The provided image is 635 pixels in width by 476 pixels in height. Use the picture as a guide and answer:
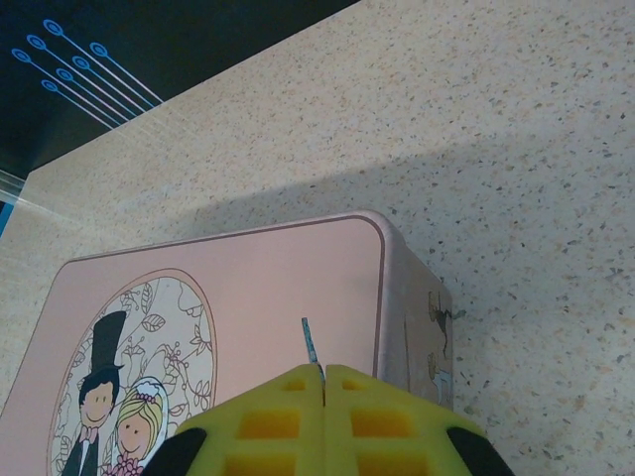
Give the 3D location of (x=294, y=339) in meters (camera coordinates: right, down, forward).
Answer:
(-0.009, 0.034, 0.136)

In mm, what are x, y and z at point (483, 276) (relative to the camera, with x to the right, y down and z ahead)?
(83, 17, 194)

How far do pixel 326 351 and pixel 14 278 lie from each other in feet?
1.889

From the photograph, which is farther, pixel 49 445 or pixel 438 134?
pixel 438 134

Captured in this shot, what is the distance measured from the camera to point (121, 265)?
21.6cm

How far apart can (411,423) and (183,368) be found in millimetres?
118

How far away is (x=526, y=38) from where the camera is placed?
23.4 cm

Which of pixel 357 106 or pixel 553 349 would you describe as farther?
pixel 357 106

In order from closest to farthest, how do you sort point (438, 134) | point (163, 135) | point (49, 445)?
point (49, 445), point (438, 134), point (163, 135)

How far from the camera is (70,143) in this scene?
0.581m

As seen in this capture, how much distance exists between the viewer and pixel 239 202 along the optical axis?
322mm

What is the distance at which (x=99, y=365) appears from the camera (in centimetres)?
19.1

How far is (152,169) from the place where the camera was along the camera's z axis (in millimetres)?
427

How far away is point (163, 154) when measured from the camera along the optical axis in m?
0.426

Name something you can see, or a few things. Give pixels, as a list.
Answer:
- key (310, 342)

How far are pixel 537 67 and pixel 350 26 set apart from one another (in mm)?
171

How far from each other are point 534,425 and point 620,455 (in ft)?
0.092

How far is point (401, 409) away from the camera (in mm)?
71
